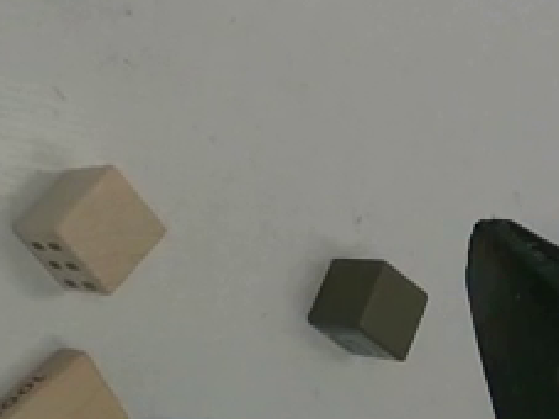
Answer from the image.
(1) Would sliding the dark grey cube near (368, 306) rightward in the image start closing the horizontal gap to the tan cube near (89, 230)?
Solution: no
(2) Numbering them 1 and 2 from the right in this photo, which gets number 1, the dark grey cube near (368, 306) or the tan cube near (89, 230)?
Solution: the dark grey cube
